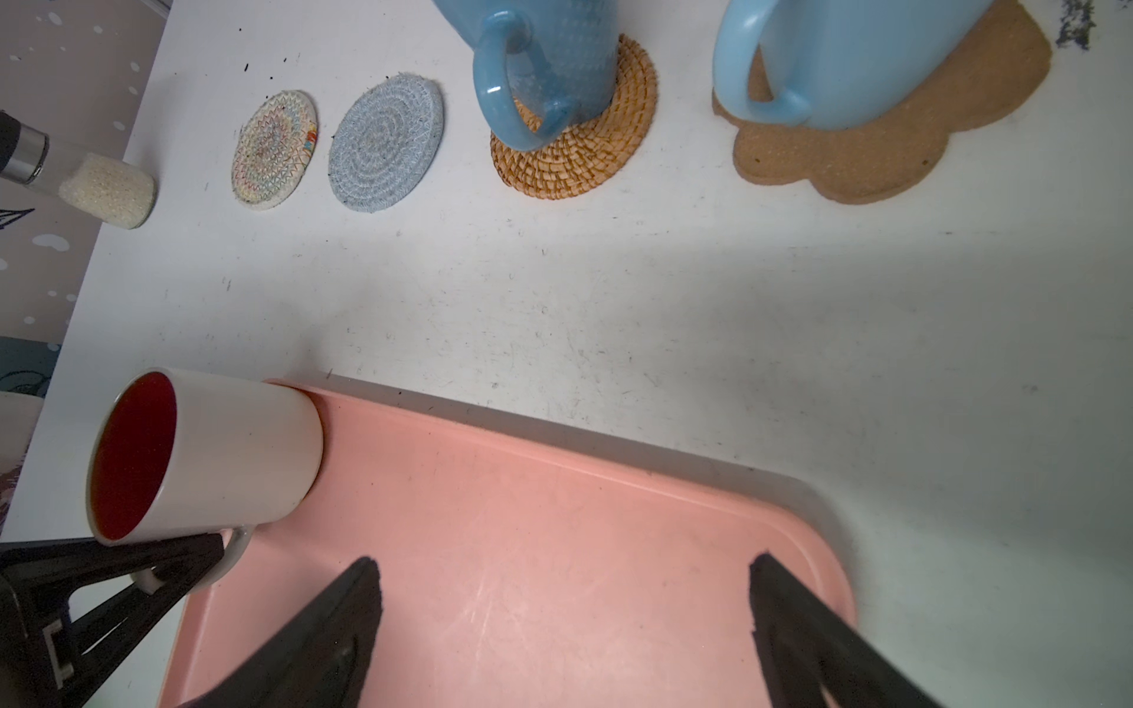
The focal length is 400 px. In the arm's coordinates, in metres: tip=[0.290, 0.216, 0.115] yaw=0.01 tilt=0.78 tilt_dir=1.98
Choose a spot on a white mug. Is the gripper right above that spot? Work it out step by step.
White mug: at (234, 452)
Spot straight below the gripper: (642, 518)
Offset right in the picture ≈ -0.214 m
Offset up in the picture ≈ 0.026 m
Picture right, in the arm's axes = (cos(yaw), sin(yaw)) = (cos(0.01), sin(0.01)) = (1.000, 0.010)
Picture up, in the arm's axes = (-sin(yaw), cos(yaw)) = (-0.010, 1.000)
Move = offset right · picture right + offset up · picture up = -0.214 · (1.000, 0.010) + 0.026 · (-0.010, 1.000) = (-0.214, 0.024) m
Goal = tip + move = (0.290, 0.216) + (-0.214, 0.024) = (0.076, 0.240) m
Length of the move = √((-0.214)² + 0.024²) = 0.215 m
Lined up (within 0.02 m)? 0.215 ≥ 0.02, so no
